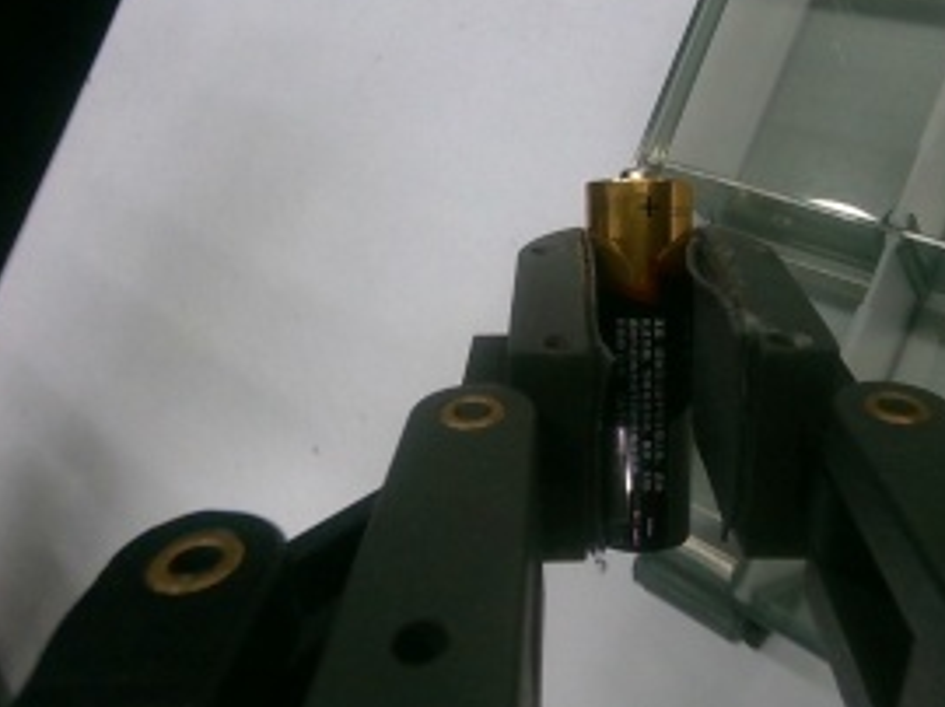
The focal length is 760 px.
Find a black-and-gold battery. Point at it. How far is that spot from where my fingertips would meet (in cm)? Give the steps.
Where the fingertips would meet: pixel (643, 355), depth ≈ 11.2 cm
Black-and-gold battery: pixel (638, 201), depth ≈ 9.9 cm
Ahead = object depth − fingertip depth = 9.9 − 11.2 = -1.3 cm
Right of the fingertips ≈ -0.2 cm
Down from the fingertips ≈ -2.1 cm
Distance = √(ahead² + right² + down²) = √((-1.3)² + (-0.2)² + (-2.1)²) = 2.5 cm
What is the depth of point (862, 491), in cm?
6.6
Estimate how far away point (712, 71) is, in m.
0.150
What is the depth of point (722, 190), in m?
0.137
